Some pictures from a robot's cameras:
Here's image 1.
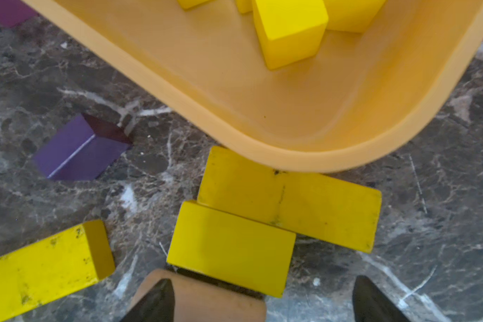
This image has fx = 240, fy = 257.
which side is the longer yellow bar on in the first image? Right.
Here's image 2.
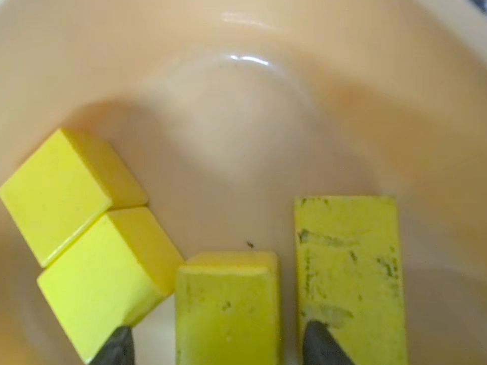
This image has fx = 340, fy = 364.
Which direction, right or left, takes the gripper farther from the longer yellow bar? Left.
